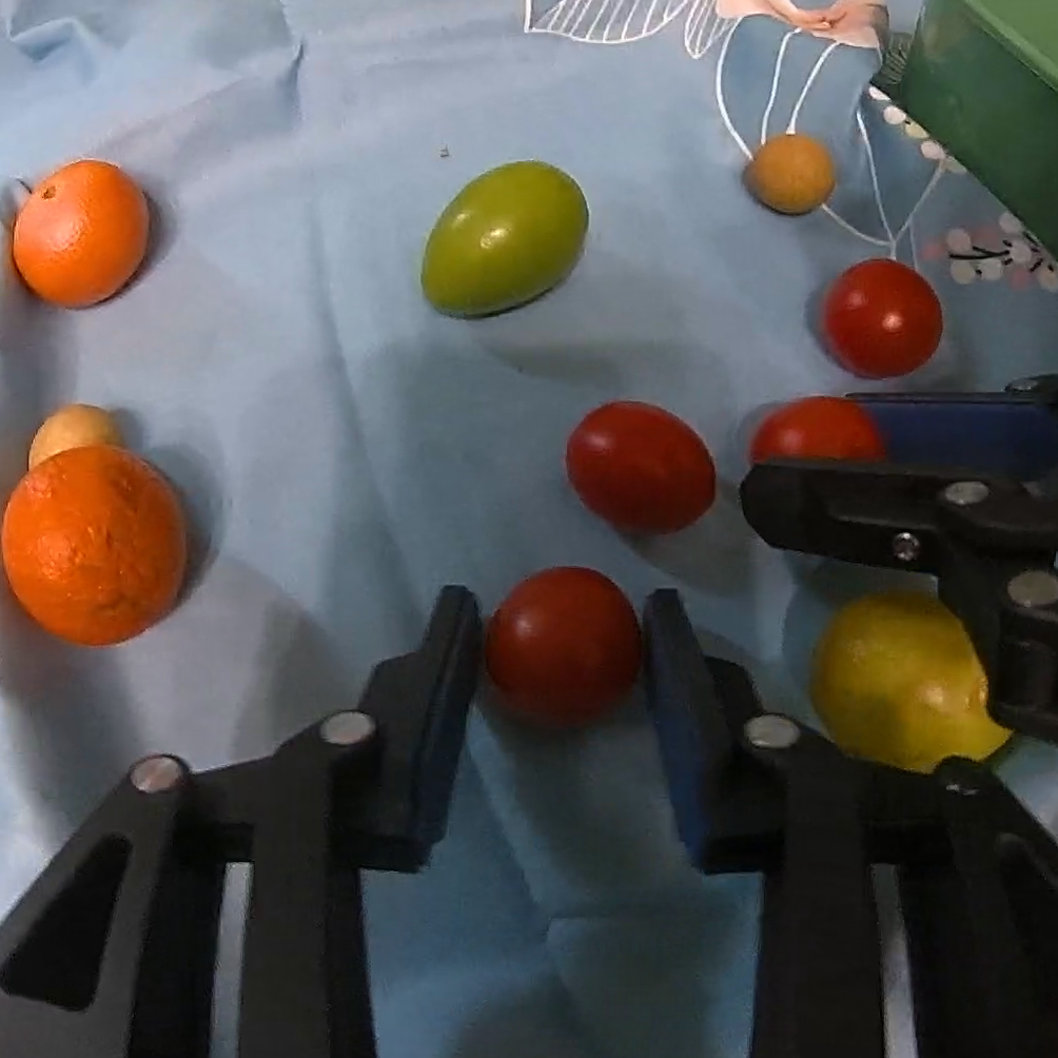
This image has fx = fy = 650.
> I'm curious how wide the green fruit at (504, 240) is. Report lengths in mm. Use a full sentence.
A grasp on the green fruit at (504, 240) requires a jaw opening of about 44 millimeters.
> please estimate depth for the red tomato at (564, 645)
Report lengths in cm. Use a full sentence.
From where the picture was taken, the red tomato at (564, 645) is about 10.1 centimeters away.
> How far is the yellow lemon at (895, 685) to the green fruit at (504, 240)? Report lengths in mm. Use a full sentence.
Between the yellow lemon at (895, 685) and the green fruit at (504, 240), the distance is 122 millimeters.
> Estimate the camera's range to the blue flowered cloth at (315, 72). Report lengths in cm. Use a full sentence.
From the viewpoint of this photo, the blue flowered cloth at (315, 72) is 17.7 centimeters away.
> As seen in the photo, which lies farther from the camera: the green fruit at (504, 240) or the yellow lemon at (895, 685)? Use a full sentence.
Between the green fruit at (504, 240) and the yellow lemon at (895, 685), the one lying at greater depth is the green fruit.
